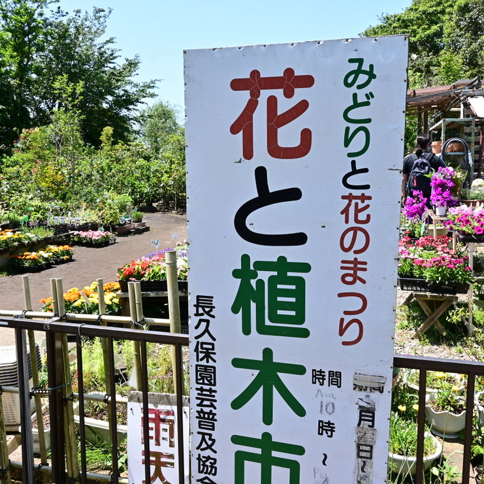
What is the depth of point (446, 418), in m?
3.242
